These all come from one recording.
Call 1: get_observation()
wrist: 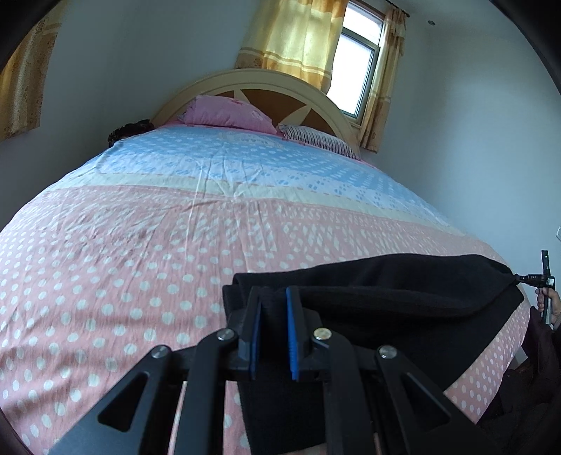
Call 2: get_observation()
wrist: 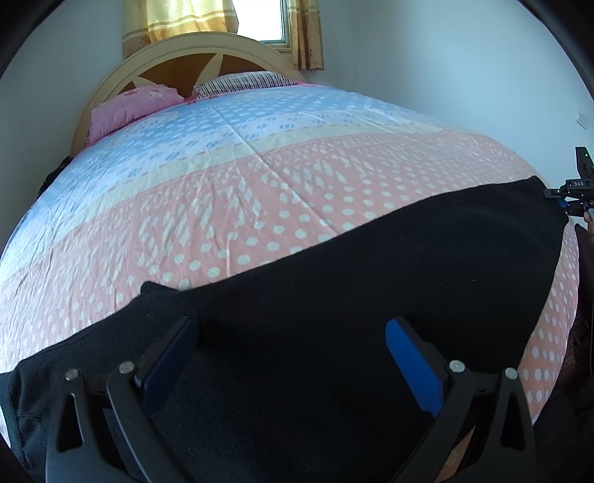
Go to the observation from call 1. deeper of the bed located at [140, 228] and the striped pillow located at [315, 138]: the striped pillow
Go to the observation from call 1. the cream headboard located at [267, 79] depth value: 1399mm
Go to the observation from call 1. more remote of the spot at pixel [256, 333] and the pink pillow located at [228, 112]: the pink pillow located at [228, 112]
